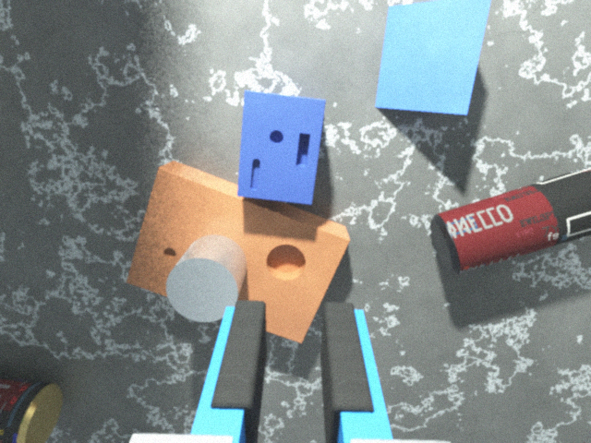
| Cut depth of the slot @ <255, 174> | 0.005 metres |
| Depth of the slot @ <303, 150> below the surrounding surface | 0.011 metres |
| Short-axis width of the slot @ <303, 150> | 0.008 metres |
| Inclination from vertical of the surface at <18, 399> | 16° |
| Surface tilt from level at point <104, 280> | 0° |
